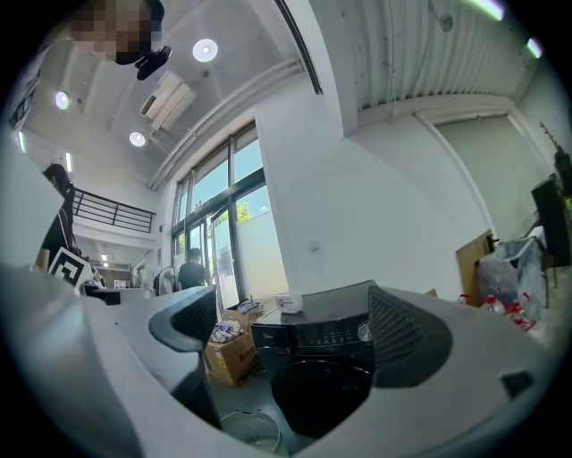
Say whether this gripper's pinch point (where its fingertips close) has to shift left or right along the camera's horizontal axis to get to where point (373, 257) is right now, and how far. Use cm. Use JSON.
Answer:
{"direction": "right", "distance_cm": 76.4}

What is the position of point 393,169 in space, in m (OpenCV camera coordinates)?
(1.095, -0.608, 1.151)

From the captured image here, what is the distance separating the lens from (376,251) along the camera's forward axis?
1095 mm

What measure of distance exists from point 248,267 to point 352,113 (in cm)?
250.8

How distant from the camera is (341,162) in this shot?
4.585 ft

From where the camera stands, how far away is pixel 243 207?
2.396 metres

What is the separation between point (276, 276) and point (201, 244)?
2085 mm

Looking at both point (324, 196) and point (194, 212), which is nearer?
point (324, 196)

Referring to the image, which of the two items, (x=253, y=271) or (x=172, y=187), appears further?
(x=172, y=187)

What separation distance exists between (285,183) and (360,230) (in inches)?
40.35

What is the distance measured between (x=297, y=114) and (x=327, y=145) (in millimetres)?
984

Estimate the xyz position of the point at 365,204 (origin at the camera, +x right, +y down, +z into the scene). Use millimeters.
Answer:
(741, -223, 1219)

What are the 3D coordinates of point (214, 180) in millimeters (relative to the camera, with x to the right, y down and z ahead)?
(-1921, -1185, 3046)

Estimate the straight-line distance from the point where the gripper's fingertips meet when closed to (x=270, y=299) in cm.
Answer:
198.4

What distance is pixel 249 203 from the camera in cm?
234.5

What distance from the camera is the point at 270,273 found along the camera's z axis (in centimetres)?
187.6

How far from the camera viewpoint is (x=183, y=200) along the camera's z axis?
12.555 feet

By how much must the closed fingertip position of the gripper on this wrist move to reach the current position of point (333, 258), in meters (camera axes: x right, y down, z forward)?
(0.429, 0.255, 1.137)

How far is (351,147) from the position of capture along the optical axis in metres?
1.383

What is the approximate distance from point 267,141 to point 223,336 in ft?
8.683

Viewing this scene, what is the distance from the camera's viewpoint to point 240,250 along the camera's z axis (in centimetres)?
219.6

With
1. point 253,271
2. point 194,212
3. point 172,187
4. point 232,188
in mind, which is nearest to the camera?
point 253,271

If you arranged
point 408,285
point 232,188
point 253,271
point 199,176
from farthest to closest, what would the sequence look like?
1. point 199,176
2. point 232,188
3. point 253,271
4. point 408,285

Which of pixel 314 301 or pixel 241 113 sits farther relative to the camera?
pixel 241 113

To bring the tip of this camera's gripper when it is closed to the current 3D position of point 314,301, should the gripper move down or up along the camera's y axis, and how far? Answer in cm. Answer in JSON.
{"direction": "down", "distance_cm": 35.1}

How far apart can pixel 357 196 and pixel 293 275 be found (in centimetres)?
104.9

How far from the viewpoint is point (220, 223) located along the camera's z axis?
8.493 ft
